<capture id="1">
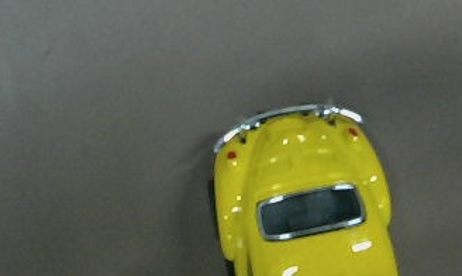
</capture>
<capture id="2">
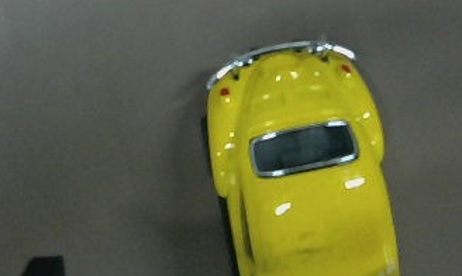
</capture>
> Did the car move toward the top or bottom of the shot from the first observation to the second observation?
top
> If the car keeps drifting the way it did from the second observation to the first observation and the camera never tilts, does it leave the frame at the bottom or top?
bottom
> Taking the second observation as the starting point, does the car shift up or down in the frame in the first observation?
down
